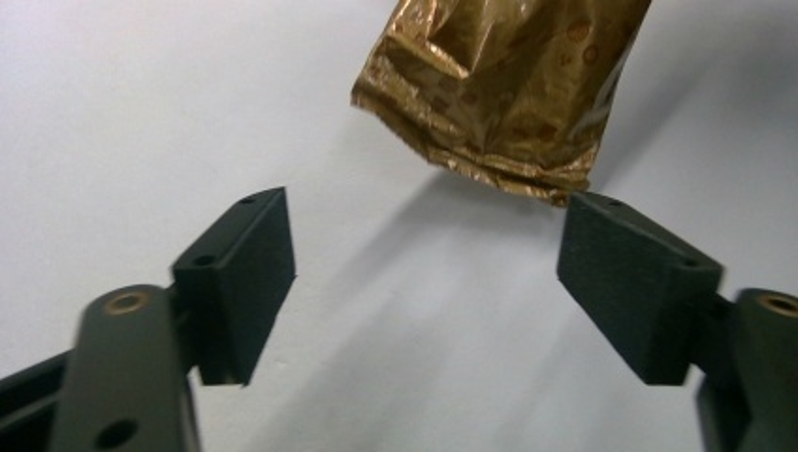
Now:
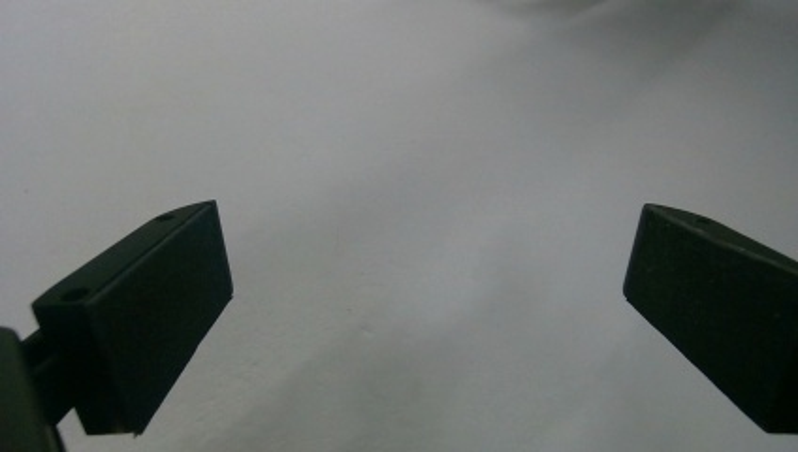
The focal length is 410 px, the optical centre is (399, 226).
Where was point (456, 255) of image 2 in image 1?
[374, 271]
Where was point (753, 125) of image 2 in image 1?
[674, 100]
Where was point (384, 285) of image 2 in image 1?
[300, 313]
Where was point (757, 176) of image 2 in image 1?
[678, 153]
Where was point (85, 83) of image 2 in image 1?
out of view
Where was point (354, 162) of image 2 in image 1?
[270, 184]
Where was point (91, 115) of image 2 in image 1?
out of view
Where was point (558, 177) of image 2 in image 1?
hidden
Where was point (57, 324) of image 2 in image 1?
on the gripper
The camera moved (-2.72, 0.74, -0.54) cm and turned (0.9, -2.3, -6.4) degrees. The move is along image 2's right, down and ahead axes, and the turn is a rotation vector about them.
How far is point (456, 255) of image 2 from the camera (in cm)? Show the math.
Match in image 1: (374, 271)
Lens distortion: small
Corrected for the turn = (374, 271) rotated by (-0.9, 2.3, 6.4) degrees = (385, 275)
Shift in x = 385 - 456 = -71 px
Pixels from centre = 385 - 399 = -14 px
Depth = (focal length * move right - pixels from centre * move ahead) / shift = (410 * (-2.72) - (-14) * (-0.54)) / (-71) = (-1115.2 - 7.56) / (-71) = -1122.76 / (-71) = 15.8 cm
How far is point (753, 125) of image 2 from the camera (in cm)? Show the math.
Match in image 1: (674, 100)
Lens distortion: small
Corrected for the turn = (674, 100) rotated by (-0.9, 2.3, 6.4) degrees = (710, 137)
Shift in x = 710 - 753 = -43 px
Pixels from centre = 710 - 399 = 311 px
Depth = (focal length * move right - pixels from centre * move ahead) / shift = (410 * (-2.72) - 311 * (-0.54)) / (-43) = (-1115.2 - (-167.94)) / (-43) = -947.26 / (-43) = 22.0 cm
